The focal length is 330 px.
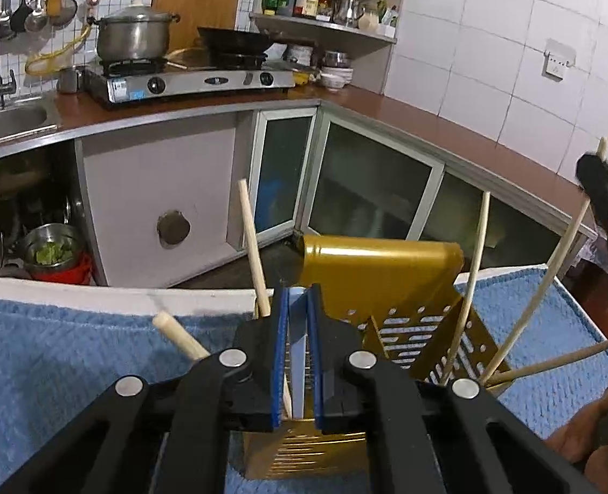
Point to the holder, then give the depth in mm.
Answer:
(410, 285), 194 mm

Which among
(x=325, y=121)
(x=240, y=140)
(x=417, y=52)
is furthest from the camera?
(x=417, y=52)

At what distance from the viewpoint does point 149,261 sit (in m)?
1.094

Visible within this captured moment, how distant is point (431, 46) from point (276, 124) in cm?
91.2

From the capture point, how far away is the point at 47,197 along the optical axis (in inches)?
38.00

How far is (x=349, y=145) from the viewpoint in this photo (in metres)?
1.219

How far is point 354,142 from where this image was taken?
3.913ft

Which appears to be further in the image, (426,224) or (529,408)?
(426,224)

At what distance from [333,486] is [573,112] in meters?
1.552

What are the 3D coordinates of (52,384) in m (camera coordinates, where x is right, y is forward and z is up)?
(-0.211, 0.207, -0.125)

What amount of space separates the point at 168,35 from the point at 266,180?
651 mm

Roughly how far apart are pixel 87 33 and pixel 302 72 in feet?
3.004

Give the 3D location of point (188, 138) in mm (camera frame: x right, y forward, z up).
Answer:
(-360, 952, 331)

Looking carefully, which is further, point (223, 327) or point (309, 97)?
point (309, 97)

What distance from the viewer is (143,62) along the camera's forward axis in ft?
2.686

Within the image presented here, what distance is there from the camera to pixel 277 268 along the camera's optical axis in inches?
57.65

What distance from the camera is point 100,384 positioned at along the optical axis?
22.5 cm

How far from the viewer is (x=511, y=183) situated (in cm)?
83.9
